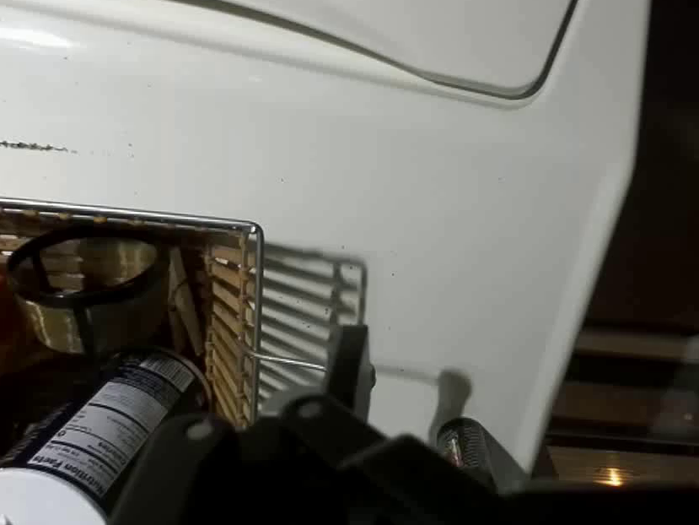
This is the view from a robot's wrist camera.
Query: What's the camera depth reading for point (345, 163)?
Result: approximately 44.0cm
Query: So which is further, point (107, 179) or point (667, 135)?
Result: point (667, 135)
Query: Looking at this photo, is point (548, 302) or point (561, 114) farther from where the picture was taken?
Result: point (548, 302)
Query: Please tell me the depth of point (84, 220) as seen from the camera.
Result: approximately 45.5cm
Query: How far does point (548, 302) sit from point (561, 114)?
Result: approximately 15.1cm
